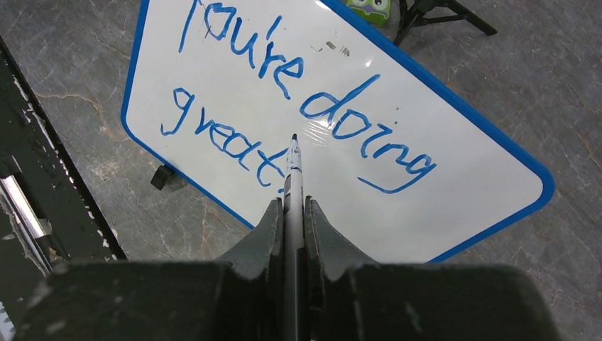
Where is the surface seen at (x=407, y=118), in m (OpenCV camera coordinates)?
(0.069, -0.034, 0.196)

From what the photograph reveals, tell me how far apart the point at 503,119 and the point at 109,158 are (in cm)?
44.3

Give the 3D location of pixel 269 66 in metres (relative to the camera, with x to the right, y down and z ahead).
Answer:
(-0.021, -0.072, 0.210)

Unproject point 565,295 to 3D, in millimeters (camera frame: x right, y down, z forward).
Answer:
(313, 146, 358)

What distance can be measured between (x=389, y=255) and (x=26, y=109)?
1.264 feet

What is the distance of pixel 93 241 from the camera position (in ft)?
1.030

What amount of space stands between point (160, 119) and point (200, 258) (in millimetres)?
148

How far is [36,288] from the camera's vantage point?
30.5 centimetres

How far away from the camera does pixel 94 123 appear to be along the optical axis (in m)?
0.319

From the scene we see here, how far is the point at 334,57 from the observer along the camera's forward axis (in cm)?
19.2

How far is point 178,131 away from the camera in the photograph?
0.273 metres

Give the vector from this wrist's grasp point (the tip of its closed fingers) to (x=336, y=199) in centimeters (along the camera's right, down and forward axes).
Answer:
(3.2, 0.6, 10.0)

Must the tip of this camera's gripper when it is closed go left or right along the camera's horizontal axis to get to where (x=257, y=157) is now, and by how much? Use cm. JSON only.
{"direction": "left", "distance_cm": 3.3}

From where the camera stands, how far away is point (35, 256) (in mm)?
306

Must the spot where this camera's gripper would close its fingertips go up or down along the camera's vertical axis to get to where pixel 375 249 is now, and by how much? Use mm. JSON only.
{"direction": "down", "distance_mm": 50}

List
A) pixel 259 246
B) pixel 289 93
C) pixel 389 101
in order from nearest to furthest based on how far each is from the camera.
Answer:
pixel 259 246 → pixel 389 101 → pixel 289 93

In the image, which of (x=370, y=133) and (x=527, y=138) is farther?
(x=527, y=138)

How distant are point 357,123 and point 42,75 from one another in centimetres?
33.2

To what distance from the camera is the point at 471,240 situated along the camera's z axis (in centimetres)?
22.5

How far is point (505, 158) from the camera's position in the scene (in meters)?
0.188

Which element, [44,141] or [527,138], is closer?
[44,141]

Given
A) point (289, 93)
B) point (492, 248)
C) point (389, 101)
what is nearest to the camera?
point (389, 101)

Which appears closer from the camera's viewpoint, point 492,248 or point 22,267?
point 22,267

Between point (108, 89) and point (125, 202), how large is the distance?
0.395 feet

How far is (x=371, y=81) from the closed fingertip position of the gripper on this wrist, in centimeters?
9.6

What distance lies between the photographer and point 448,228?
227 millimetres

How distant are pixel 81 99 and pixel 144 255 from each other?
17.5 cm
